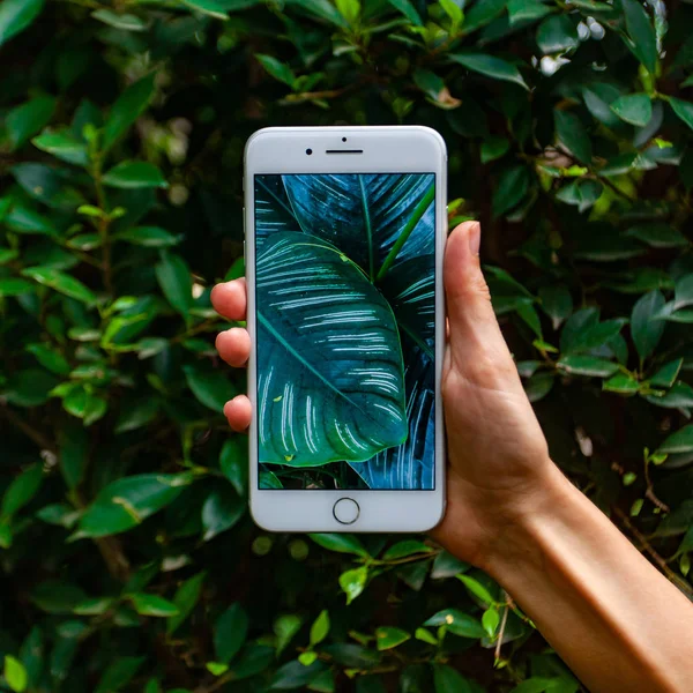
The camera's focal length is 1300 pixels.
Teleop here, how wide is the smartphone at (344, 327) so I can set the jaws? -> around 7.6 centimeters
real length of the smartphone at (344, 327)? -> around 15.6 centimeters
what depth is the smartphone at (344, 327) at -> around 50.8 centimeters
